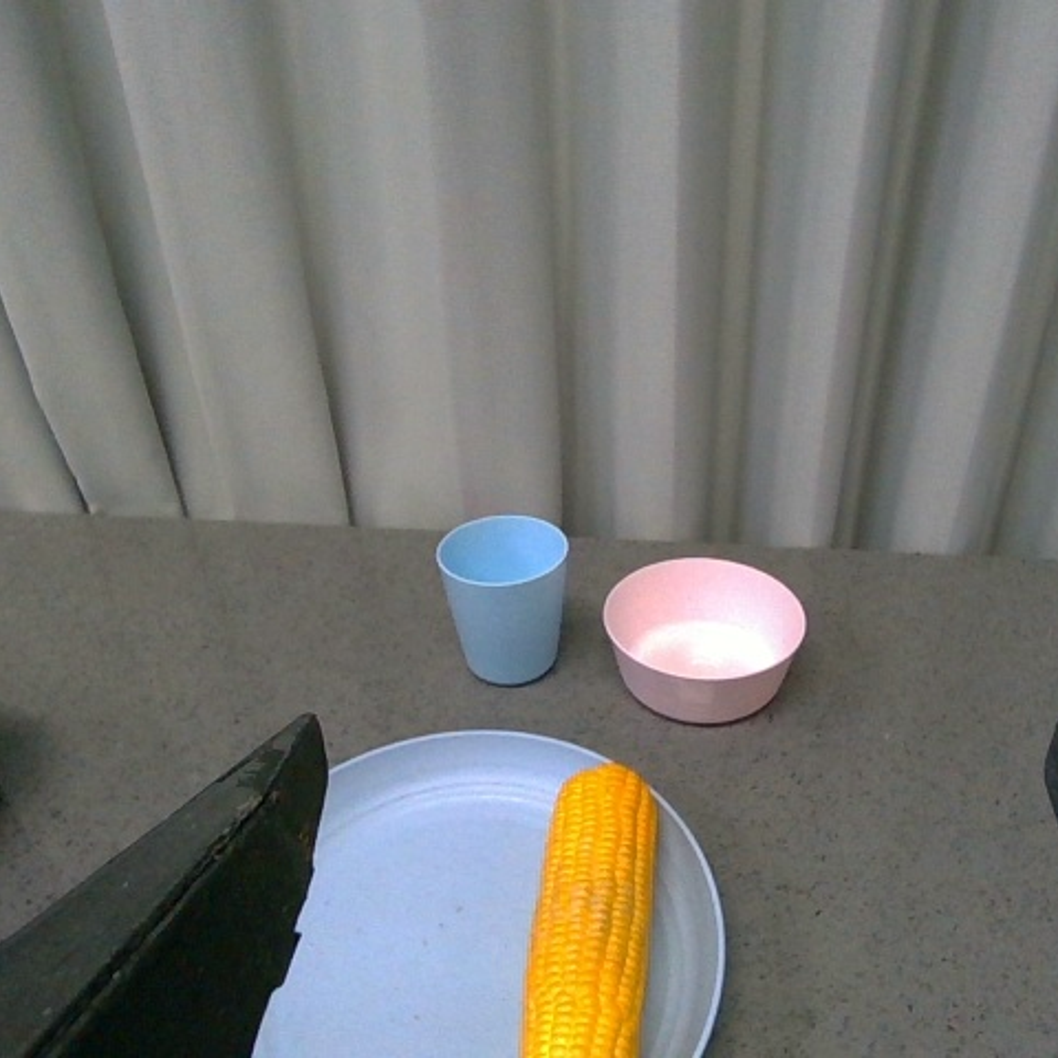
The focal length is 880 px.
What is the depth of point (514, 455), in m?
0.667
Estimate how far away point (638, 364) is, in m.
0.629
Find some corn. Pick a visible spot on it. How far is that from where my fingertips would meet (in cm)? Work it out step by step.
Where the fingertips would meet: pixel (667, 736), depth ~ 10.0 cm
Corn: pixel (585, 990), depth ~ 31.7 cm
Forward = object depth - fingertip depth = 31.7 - 10.0 = 21.7 cm
Right of the fingertips ~ -1.3 cm
Down from the fingertips ~ 14.2 cm
Total distance = sqrt(forward**2 + right**2 + down**2) = sqrt(21.7**2 + (-1.3)**2 + 14.2**2) = 26.0 cm
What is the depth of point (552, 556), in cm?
54.4
